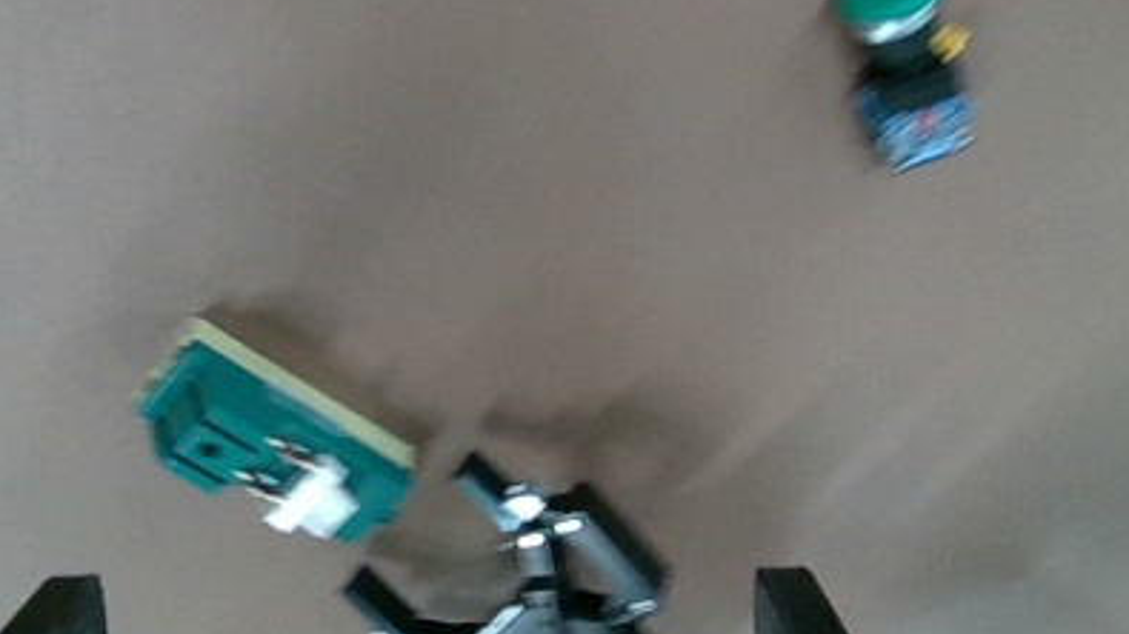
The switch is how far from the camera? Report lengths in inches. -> The switch sits about 18.3 inches away.
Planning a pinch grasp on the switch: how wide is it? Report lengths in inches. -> Probably around 2.1 inches.
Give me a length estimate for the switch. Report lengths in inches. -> It measures roughly 4.9 inches.
